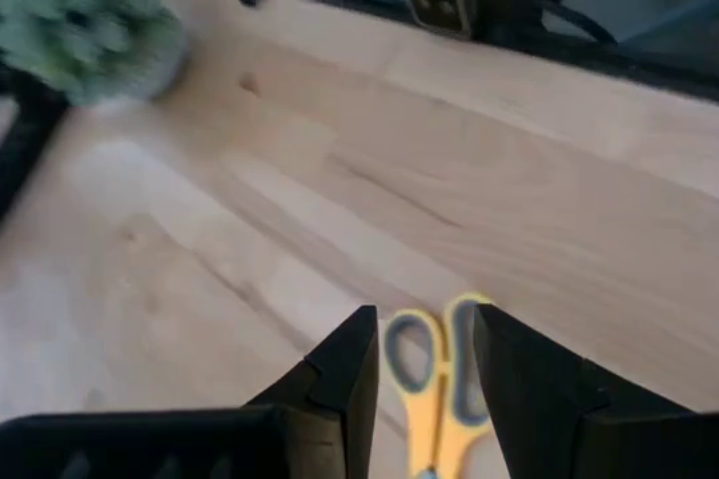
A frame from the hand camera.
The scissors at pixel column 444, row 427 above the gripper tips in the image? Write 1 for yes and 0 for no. 0.
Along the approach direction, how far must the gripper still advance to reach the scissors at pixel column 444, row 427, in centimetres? Estimated 7.7 cm.
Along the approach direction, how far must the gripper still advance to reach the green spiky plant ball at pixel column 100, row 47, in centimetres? Estimated 25.7 cm.
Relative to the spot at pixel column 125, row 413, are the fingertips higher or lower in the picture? The fingertips are higher in the picture.
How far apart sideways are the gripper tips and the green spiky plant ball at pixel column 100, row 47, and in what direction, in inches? Roughly 9.0 in left.
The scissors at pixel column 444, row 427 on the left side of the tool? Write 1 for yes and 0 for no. 0
